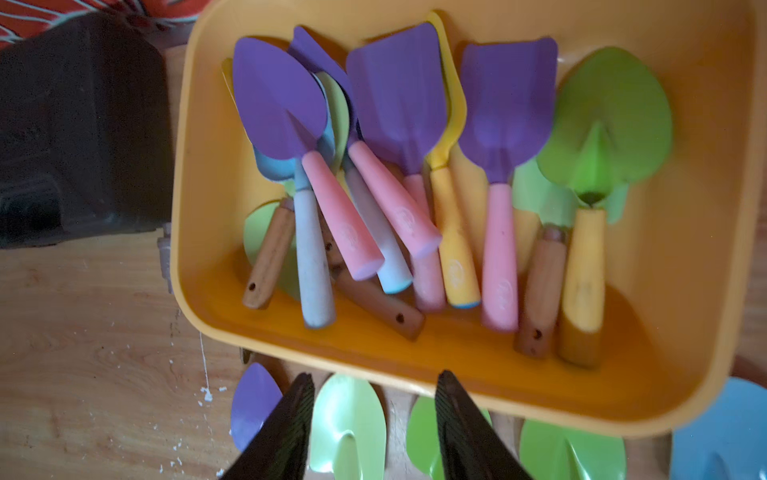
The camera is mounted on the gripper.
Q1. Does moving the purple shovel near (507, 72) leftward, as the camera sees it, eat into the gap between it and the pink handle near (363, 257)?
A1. yes

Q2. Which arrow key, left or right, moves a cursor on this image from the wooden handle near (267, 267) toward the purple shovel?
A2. right

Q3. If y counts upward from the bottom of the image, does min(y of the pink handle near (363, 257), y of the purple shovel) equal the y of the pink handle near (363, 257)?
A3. yes

